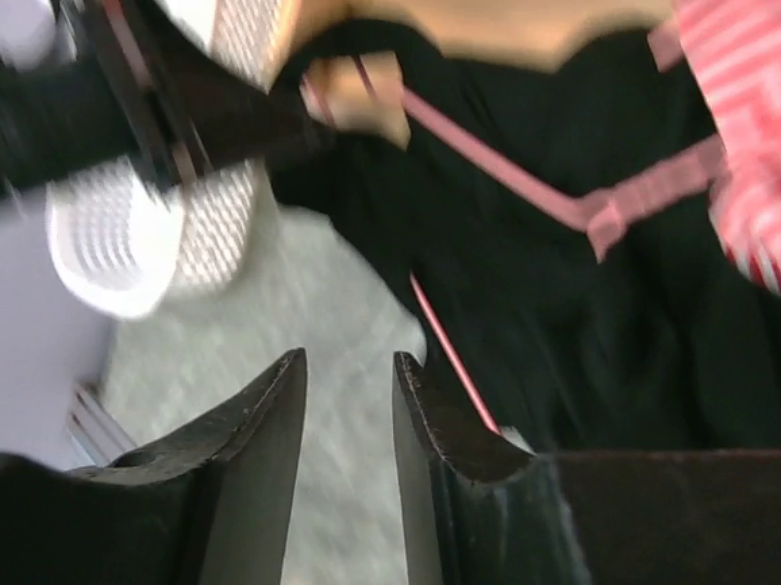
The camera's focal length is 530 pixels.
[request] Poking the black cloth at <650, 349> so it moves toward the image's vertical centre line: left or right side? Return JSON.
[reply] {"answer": "right"}
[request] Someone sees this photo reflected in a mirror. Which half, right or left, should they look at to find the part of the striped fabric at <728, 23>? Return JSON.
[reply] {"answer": "left"}
